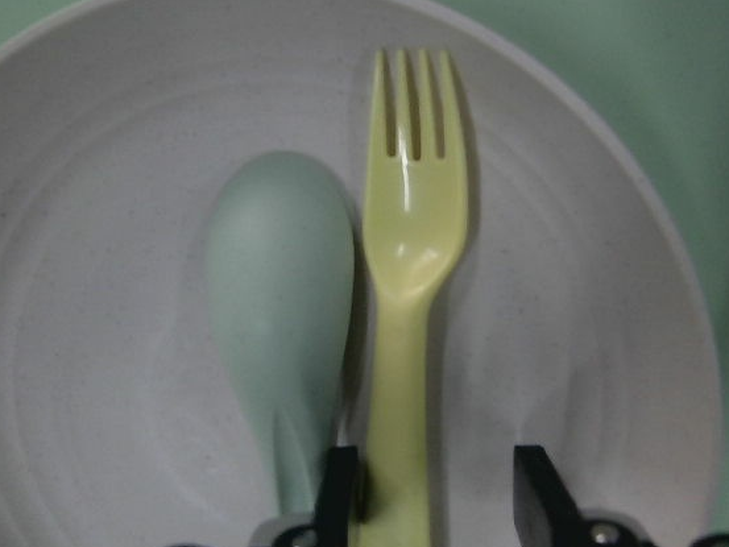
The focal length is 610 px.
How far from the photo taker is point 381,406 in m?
0.151

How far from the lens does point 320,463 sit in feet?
0.493

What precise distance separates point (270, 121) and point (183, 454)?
0.295 feet

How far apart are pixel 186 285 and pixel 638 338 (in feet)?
0.362

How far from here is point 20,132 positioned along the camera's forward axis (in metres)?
0.144

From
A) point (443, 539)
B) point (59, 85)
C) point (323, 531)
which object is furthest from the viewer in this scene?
point (443, 539)

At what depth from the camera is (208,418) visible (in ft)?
0.536

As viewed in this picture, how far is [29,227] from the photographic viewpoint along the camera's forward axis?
0.156m

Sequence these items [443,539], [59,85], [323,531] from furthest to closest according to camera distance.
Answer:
[443,539] > [59,85] > [323,531]

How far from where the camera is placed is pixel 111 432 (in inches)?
6.52

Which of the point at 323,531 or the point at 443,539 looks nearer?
the point at 323,531

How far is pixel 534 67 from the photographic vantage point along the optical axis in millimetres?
119

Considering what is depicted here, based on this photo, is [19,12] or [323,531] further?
[19,12]

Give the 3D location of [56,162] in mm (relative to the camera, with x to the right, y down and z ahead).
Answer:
(-75, -27, 150)

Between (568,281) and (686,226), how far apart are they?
0.034 metres

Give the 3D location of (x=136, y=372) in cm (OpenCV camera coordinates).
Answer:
(-6.0, 2.6, 16.3)

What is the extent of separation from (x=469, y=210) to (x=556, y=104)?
0.034 metres

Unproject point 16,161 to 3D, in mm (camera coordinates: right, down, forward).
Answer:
(-82, -27, 148)

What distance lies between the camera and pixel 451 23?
0.393 feet

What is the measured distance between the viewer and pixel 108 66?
139mm

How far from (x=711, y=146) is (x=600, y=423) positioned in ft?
0.239

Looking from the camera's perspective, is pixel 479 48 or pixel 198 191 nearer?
pixel 479 48

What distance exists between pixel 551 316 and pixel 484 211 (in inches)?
1.21
